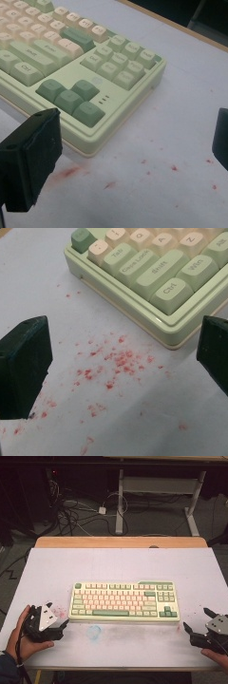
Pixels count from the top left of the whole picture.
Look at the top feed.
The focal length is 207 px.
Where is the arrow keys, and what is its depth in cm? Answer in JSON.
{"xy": [69, 100], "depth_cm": 16.1}
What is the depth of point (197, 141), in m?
0.209
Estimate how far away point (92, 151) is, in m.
0.160
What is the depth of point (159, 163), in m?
0.177
